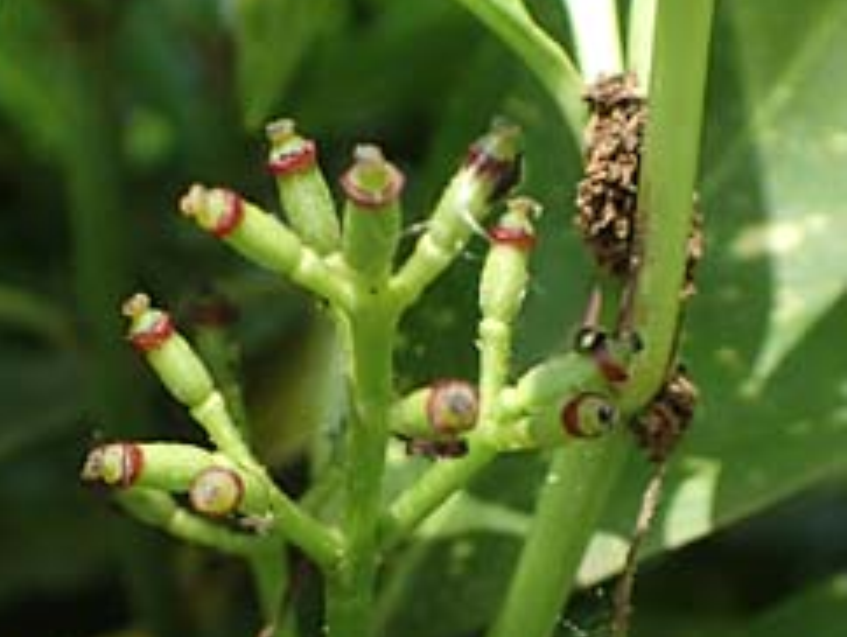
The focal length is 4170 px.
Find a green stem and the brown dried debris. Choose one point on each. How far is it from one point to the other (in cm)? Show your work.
Green stem: at (649, 372), depth ≈ 22.8 cm
Brown dried debris: at (614, 173), depth ≈ 22.5 cm
Gap in the image plane ≈ 1.1 cm
Depth gap = 22.8 − 22.5 = 0.3 cm
Total distance = √(gap in the image plane² + depth gap²) = √(1.1² + 0.3²) = 1.1 cm
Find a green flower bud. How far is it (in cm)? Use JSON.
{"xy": [372, 211], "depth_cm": 21.3}
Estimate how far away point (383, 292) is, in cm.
21.8
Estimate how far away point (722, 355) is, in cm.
27.0
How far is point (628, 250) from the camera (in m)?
0.226
